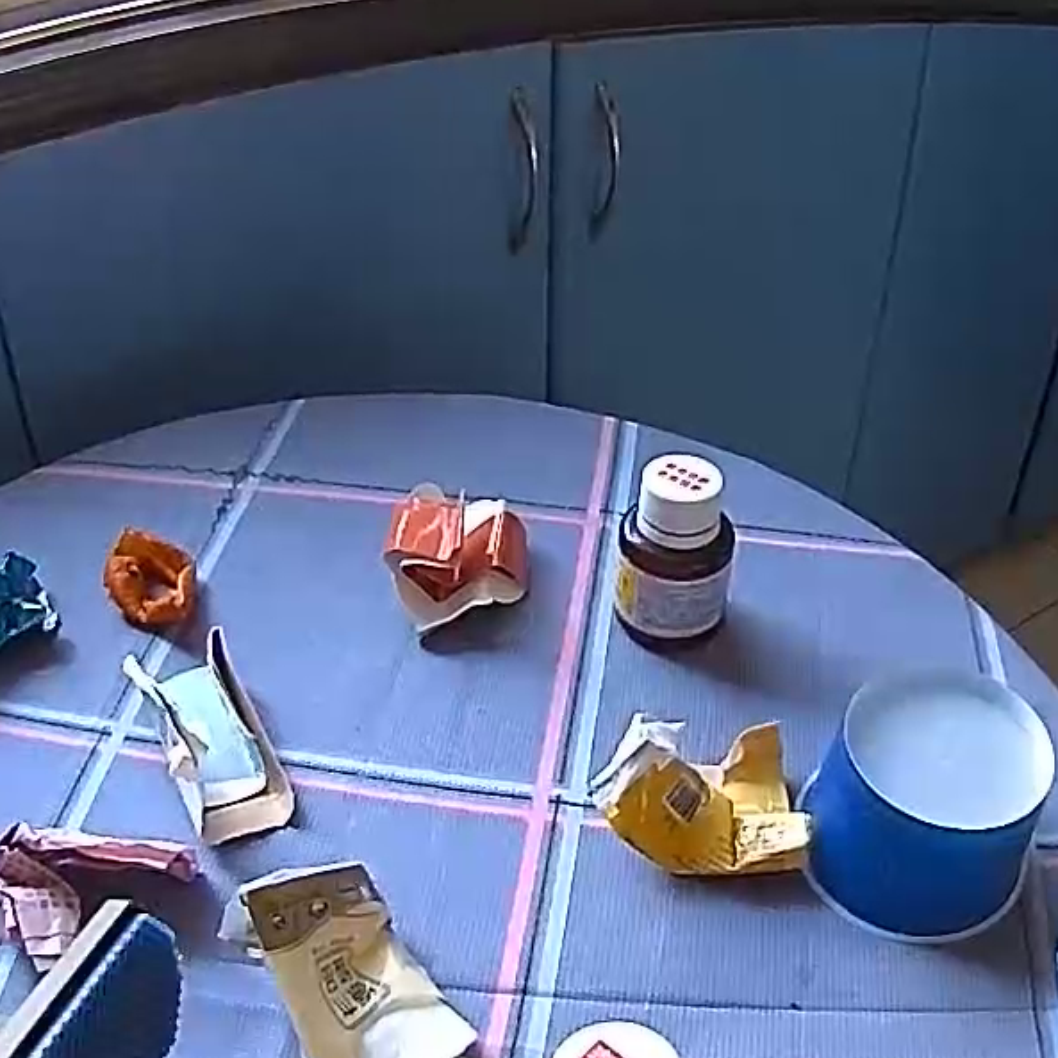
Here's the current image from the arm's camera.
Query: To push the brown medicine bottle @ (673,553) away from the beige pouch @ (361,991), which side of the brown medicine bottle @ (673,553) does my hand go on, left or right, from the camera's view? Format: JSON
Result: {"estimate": "left"}
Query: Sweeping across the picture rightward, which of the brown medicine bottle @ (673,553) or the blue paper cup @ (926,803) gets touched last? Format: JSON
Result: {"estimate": "the blue paper cup"}
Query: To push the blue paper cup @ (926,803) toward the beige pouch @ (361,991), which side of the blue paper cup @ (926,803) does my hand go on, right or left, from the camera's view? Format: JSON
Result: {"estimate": "right"}
